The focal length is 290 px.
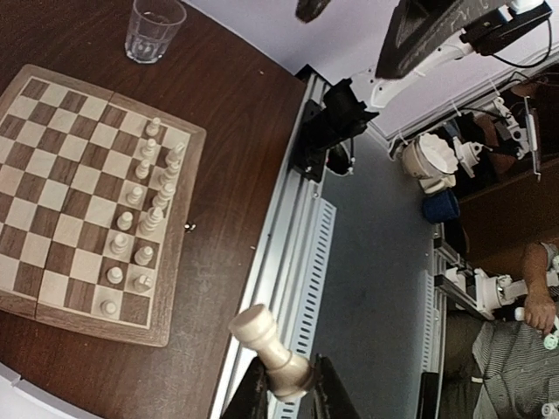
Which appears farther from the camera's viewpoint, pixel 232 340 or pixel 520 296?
pixel 520 296

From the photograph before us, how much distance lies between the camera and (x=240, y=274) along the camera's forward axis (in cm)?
37.9

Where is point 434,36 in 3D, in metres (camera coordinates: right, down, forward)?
(0.060, -0.074, 0.094)

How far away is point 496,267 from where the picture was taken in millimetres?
1986

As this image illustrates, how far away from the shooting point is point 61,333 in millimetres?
226

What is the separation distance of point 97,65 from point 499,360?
1195 millimetres

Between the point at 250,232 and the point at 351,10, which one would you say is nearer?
the point at 250,232

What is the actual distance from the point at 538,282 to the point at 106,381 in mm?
962

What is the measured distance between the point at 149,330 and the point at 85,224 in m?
0.129

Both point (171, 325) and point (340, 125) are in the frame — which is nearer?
point (171, 325)

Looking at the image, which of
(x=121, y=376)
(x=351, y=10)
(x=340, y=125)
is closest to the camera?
(x=121, y=376)

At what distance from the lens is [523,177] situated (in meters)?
2.128

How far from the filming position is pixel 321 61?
0.631 meters

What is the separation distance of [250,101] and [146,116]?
21.1cm

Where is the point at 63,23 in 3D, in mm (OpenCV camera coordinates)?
(-362, -315, 307)

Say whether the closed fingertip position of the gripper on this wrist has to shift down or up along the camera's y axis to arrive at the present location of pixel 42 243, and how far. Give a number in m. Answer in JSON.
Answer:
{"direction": "up", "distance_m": 0.027}

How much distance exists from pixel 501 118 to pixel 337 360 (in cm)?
69.6

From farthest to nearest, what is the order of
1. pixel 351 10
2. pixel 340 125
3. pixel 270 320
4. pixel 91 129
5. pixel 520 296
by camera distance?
pixel 520 296 > pixel 351 10 > pixel 340 125 > pixel 91 129 > pixel 270 320

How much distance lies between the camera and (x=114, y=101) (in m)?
0.314

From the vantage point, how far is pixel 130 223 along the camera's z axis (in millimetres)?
285

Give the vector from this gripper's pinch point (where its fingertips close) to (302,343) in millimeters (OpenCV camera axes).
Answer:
(21, 127, 304)

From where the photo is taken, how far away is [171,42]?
43.0 centimetres

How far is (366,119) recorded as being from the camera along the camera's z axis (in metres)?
0.445

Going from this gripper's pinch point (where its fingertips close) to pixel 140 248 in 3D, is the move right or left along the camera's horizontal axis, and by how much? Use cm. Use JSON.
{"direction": "left", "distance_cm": 15.8}

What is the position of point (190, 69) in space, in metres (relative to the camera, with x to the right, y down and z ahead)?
(-0.164, -0.252, 0.438)

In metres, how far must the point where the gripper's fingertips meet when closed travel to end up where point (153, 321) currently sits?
0.234

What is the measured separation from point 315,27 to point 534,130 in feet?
1.748
